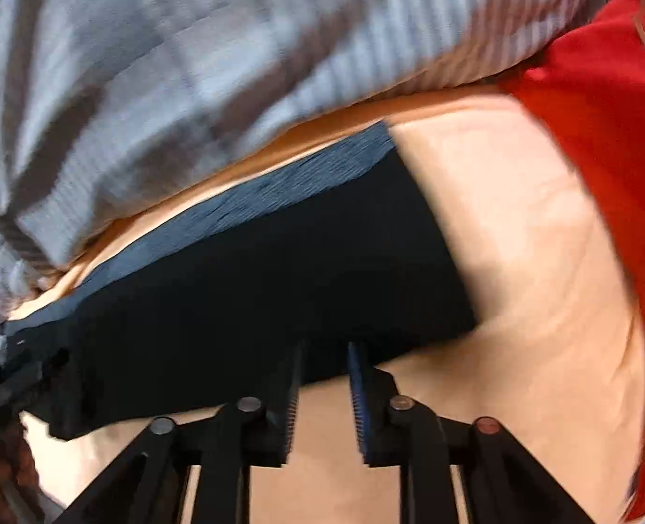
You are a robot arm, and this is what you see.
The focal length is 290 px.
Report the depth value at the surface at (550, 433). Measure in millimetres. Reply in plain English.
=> Approximately 105 mm.
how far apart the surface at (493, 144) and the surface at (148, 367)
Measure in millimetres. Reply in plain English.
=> About 297 mm, straight-line.
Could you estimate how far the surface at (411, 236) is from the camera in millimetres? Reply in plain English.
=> The surface at (411, 236) sits about 158 mm away.
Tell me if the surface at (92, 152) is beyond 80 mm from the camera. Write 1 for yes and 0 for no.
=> 1
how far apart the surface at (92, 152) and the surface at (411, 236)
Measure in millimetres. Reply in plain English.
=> approx 245 mm
